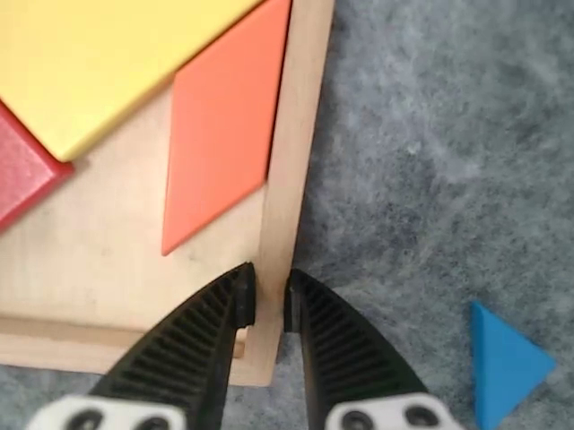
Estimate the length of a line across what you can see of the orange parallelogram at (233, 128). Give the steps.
True span ≈ 2.7 cm
Opposite edges: (172, 119), (273, 134)
Span in the image = √((273 - 172)² + (134 - 119)²) = 102 px
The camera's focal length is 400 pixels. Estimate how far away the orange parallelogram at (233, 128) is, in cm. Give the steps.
Depth = focal length × true span / span in the image = 400 × 2.7 / 102 = 10.6 cm
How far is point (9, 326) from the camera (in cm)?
12.0
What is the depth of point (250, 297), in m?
0.110
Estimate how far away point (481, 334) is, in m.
0.129
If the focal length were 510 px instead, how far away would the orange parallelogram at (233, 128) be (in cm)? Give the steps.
Depth = focal length × true span / span in the image = 510 × 2.7 / 102 = 13.5 cm
